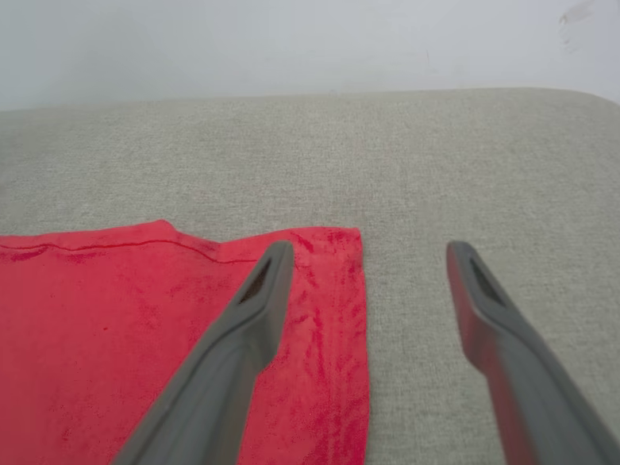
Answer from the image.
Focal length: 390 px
the pale wall at x=255, y=20/the spot at pixel x=352, y=463 closer to camera: The spot at pixel x=352, y=463.
the spot at pixel x=26, y=98 camera range: 65.3 centimetres.
more remote of the spot at pixel x=347, y=440 and the spot at pixel x=198, y=105: The spot at pixel x=198, y=105.
camera-to-spot at pixel x=553, y=319 distance: 18.6 centimetres.
the spot at pixel x=501, y=172 depth from viewpoint: 27.3 centimetres.
sensor-to-spot at pixel x=550, y=118 distance: 33.0 centimetres.
